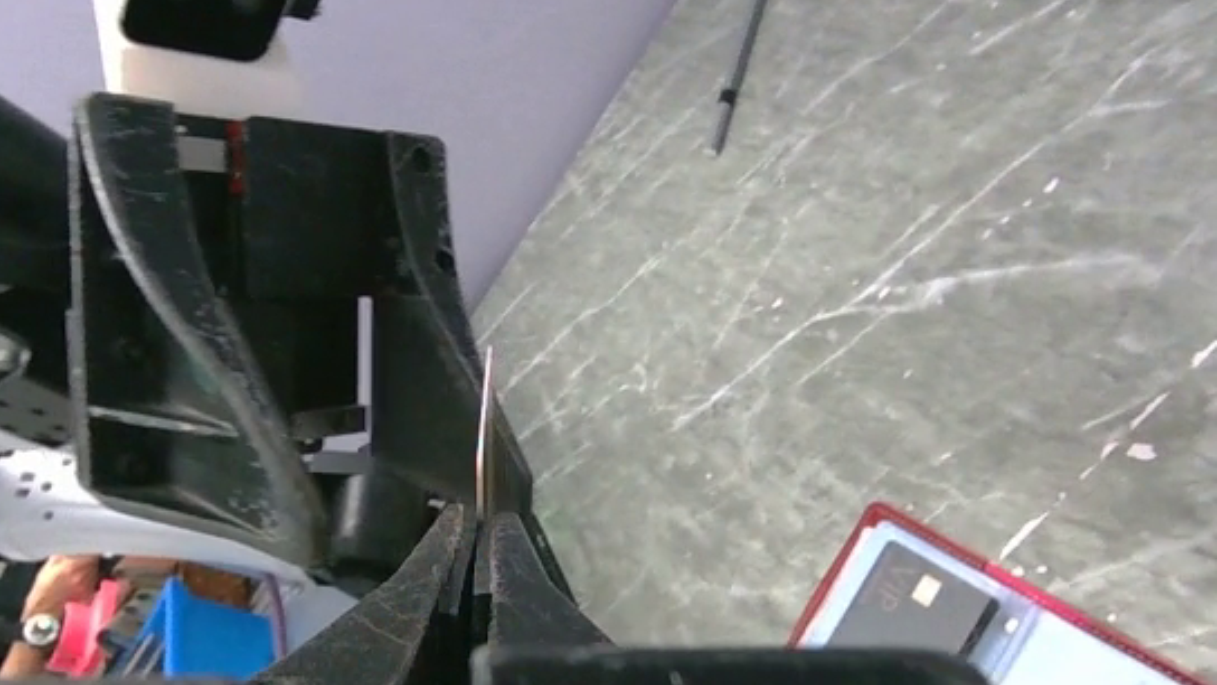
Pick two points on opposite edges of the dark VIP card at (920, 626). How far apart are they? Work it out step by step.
Physical span ~ 5.0 cm
Edges: (857, 589), (968, 654)
Apparent span = sqrt((968 - 857)**2 + (654 - 589)**2) = 129 px
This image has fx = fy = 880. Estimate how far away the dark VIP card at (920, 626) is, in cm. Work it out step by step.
Depth = focal length * physical span / apparent span = 880 * 5.0 / 129 = 34.1 cm
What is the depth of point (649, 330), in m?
0.57
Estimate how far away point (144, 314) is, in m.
0.22
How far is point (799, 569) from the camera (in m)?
0.41
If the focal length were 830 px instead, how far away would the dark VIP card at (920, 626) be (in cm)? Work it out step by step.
Depth = focal length * physical span / apparent span = 830 * 5.0 / 129 = 32.2 cm
